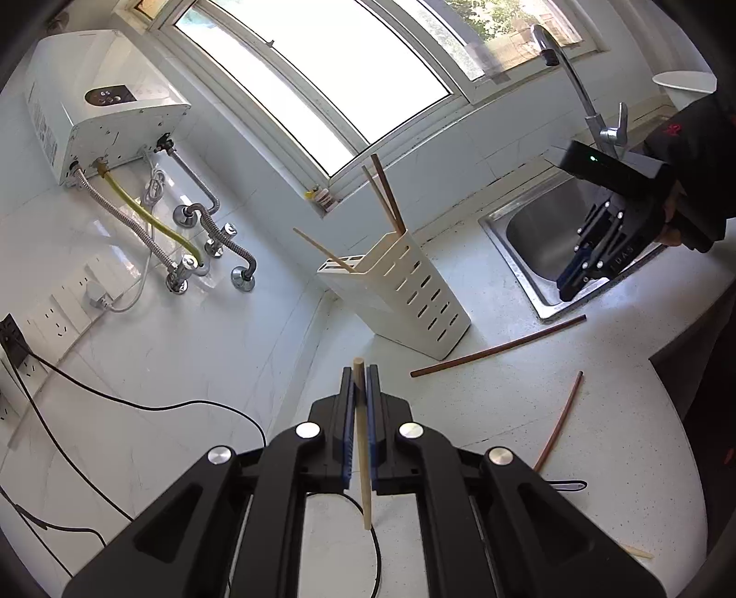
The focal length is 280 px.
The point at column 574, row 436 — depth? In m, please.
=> 0.181
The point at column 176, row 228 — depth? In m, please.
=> 0.496
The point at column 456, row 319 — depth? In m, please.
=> 0.370
